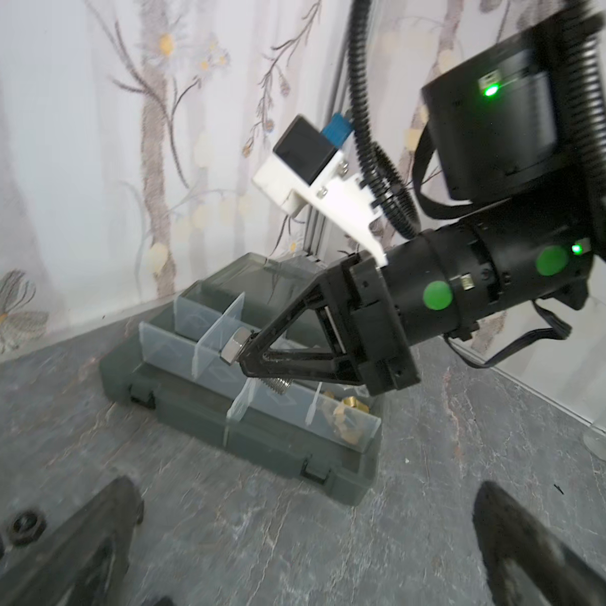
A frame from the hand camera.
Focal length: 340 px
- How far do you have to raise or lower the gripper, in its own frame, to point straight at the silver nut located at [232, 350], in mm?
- 43mm down
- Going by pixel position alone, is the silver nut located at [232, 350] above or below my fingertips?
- above
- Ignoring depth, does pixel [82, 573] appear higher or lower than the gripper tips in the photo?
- lower
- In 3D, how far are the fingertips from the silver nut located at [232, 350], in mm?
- 143mm
